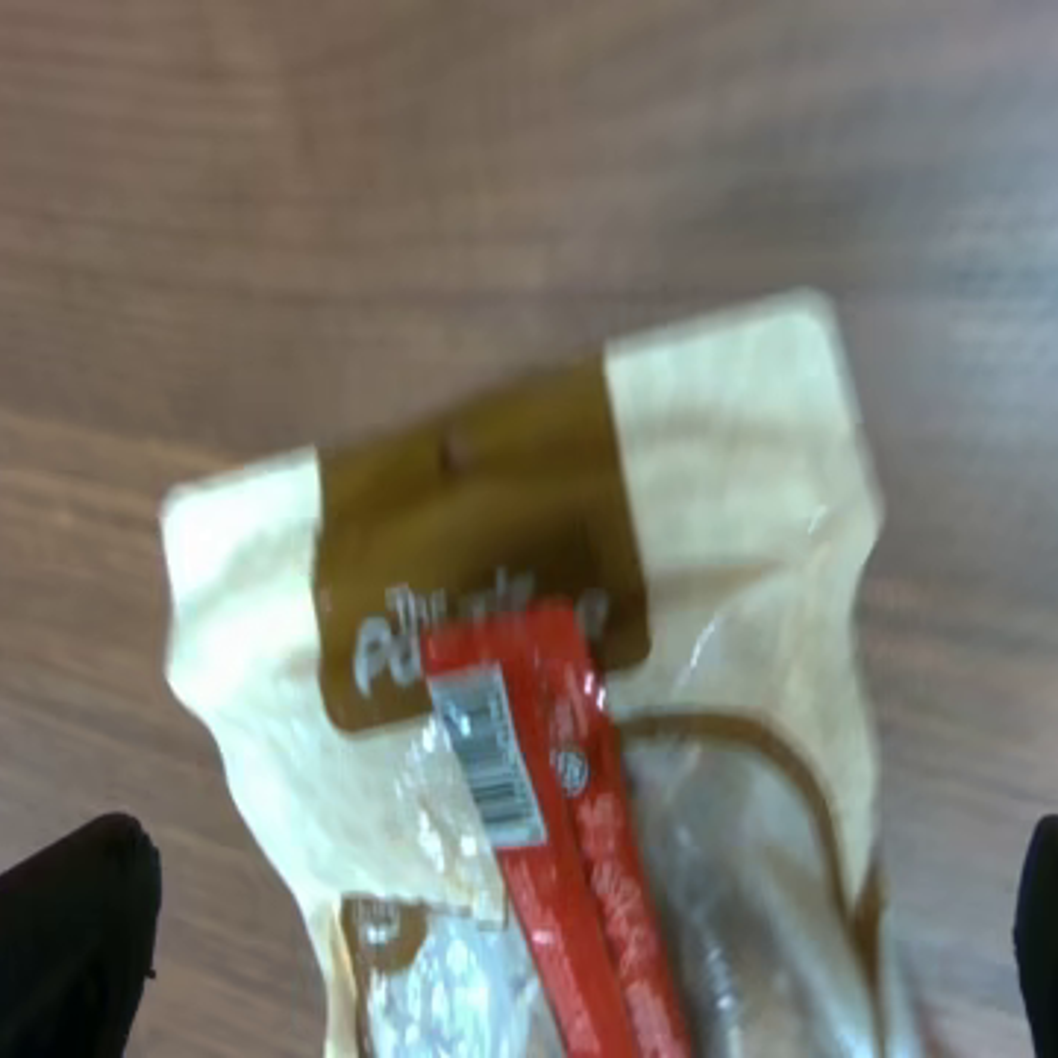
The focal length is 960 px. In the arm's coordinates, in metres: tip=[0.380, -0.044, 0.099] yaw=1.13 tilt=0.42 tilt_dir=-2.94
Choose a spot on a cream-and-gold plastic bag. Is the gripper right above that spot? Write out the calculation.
Cream-and-gold plastic bag: pixel (642, 486)
Going straight down, the gripper lands at: (687, 671)
Gap right in the picture ≈ -0.011 m
Gap up in the picture ≈ 0.031 m
Picture right, in the arm's axes = (cos(yaw), sin(yaw)) = (cos(1.13), sin(1.13)) = (0.427, 0.904)
Picture up, in the arm's axes = (-sin(yaw), cos(yaw)) = (-0.904, 0.427)
Move = gap right * picture right + gap up * picture up = -0.011 * (0.427, 0.904) + 0.031 * (-0.904, 0.427) = (-0.033, 0.003) m
Target = tip + move = (0.380, -0.044) + (-0.033, 0.003) = (0.347, -0.041) m
Length of the move = sqrt((-0.033)^2 + 0.003^2) = 0.033 m
Lined up (within 0.02 m)? 0.033 >= 0.02, so no
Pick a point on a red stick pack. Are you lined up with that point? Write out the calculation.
Red stick pack: pixel (518, 692)
Going straight down, the gripper lands at: (687, 671)
Gap right in the picture ≈ -0.030 m
Gap up in the picture ≈ -0.005 m
Picture right, in the arm's axes = (cos(yaw), sin(yaw)) = (cos(1.13), sin(1.13)) = (0.427, 0.904)
Picture up, in the arm's axes = (-sin(yaw), cos(yaw)) = (-0.904, 0.427)
Move = gap right * picture right + gap up * picture up = -0.030 * (0.427, 0.904) + (-0.005) * (-0.904, 0.427) = (-0.008, -0.029) m
Target = tip + move = (0.380, -0.044) + (-0.008, -0.029) = (0.372, -0.073) m
Length of the move = sqrt((-0.008)^2 + (-0.029)^2) = 0.030 m
Lined up (within 0.02 m)? 0.030 >= 0.02, so no
